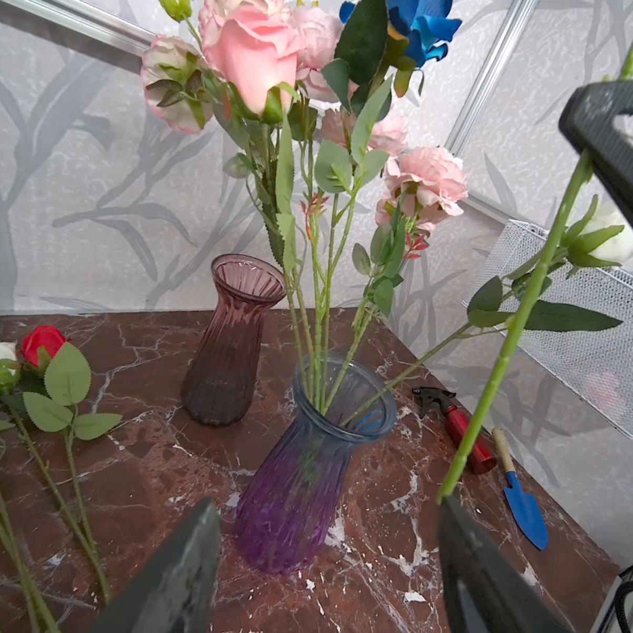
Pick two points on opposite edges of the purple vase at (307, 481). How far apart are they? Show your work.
True span: about 23.5 cm
Endpoints: (267, 574), (360, 363)
Span in the image = sqrt((360 - 267)^2 + (574 - 363)^2) = 231 px
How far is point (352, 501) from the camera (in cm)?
49.7
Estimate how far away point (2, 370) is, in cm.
41.2
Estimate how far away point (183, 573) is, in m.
0.072
